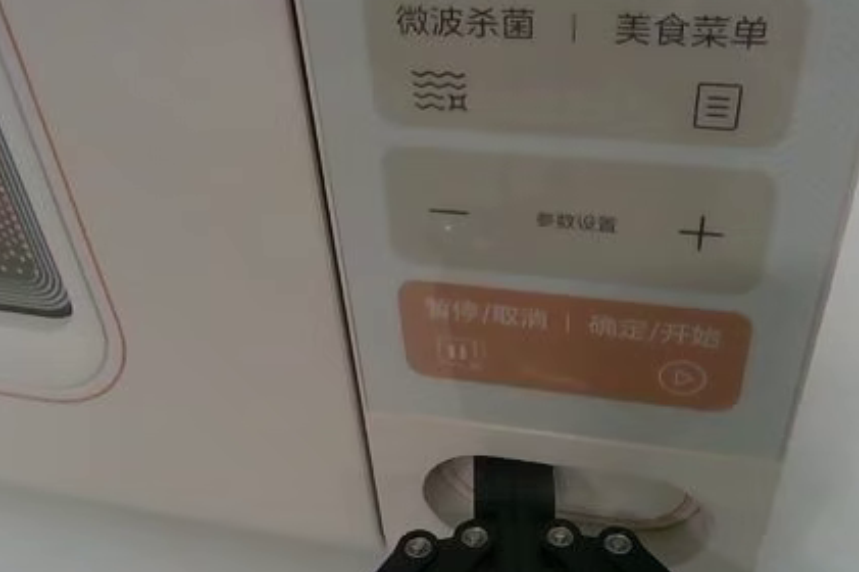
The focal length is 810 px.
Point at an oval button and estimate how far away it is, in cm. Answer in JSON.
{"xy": [658, 497], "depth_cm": 15.8}
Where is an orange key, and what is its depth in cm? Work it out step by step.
Pixel: (562, 346)
Opposite edges: (400, 328), (745, 363)
Apparent size = sqrt((745 - 400)^2 + (363 - 328)^2) = 347 px
Real size ≈ 6.0 cm
Distance from the camera = focal length * real size / apparent size = 810 * 6.0 / 347 = 14.0 cm
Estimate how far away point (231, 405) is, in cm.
16.9
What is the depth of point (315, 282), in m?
0.144
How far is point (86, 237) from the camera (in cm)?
15.2
